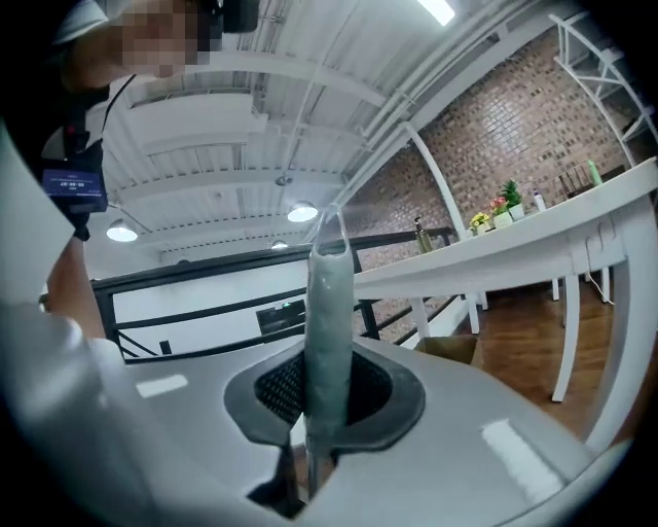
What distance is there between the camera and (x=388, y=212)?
236.3cm

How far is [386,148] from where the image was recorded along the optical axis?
205.1 centimetres

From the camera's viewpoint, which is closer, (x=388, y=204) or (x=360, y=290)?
(x=360, y=290)

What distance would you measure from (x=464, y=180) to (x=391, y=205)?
1119 mm

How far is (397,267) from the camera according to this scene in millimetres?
234

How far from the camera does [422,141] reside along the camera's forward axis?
4.882 feet

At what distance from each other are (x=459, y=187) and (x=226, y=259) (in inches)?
86.79

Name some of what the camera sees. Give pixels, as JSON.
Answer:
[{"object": "pale grey-green handle grip", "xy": [329, 308]}]

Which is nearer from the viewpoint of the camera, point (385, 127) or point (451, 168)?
point (451, 168)

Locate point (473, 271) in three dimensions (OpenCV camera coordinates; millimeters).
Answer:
(163, 13, 141)

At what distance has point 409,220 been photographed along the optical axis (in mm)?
2049

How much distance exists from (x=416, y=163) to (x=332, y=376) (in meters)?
2.46

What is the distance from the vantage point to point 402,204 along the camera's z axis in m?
2.10

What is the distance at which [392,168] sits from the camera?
211.5 centimetres

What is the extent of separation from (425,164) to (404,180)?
383mm

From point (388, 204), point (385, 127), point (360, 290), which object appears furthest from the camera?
point (388, 204)

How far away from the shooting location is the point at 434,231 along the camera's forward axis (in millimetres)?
1424

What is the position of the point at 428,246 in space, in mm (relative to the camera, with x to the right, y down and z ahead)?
(449, -63, 645)
